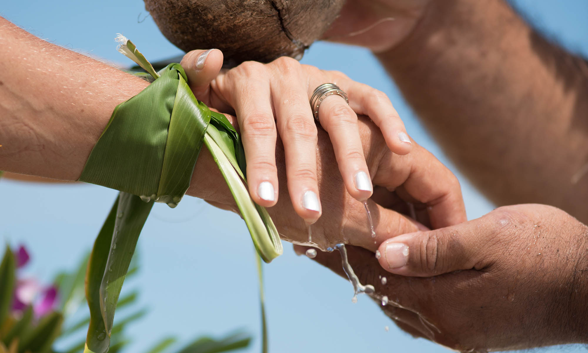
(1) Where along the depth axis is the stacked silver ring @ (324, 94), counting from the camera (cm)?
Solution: 33.4 centimetres
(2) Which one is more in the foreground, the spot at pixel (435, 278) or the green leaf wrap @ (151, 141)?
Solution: the green leaf wrap @ (151, 141)
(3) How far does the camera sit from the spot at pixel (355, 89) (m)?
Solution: 0.353 metres
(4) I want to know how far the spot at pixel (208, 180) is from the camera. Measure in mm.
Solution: 318 millimetres
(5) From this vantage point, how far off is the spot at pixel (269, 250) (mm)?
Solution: 281 millimetres
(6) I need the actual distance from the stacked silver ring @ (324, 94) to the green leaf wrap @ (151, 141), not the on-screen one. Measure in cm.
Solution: 10.7 centimetres
